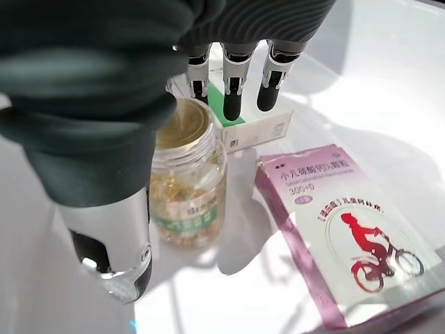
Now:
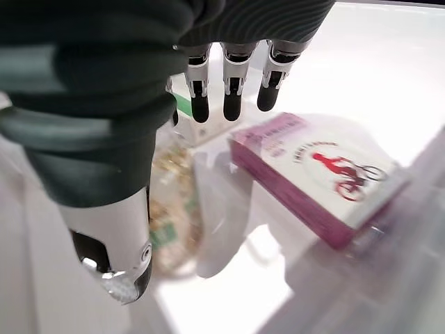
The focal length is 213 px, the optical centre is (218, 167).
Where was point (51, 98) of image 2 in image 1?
on the gripper
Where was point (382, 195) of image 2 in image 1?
[404, 294]
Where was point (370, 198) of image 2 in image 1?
[388, 294]
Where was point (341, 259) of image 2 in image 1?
out of view
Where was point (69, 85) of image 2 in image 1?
on the gripper
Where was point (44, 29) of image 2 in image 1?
on the gripper
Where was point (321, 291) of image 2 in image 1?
out of view
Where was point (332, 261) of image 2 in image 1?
out of view
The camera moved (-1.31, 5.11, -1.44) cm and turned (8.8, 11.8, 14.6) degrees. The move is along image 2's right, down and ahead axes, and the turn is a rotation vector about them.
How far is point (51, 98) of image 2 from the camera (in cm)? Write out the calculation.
Match in image 1: it moves with the camera, so can't triangulate
Depth ≈ 4.5 cm
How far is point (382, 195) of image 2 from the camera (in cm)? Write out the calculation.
Match in image 1: (404, 294)
Lens distortion: small
With the camera's turn undone = (404, 294) rotated by (-8.8, -11.8, -14.6) degrees = (375, 273)
Shift in y = 273 - 195 = 78 px
Pixels from centre = 273 - 167 = 106 px
Depth = (focal length * move down - pixels from centre * move ahead) / shift = (213 * 5.11 - 106 * (-1.44)) / 78 = (1088.43 - (-152.64)) / 78 = 1241.07 / 78 = 15.9 cm
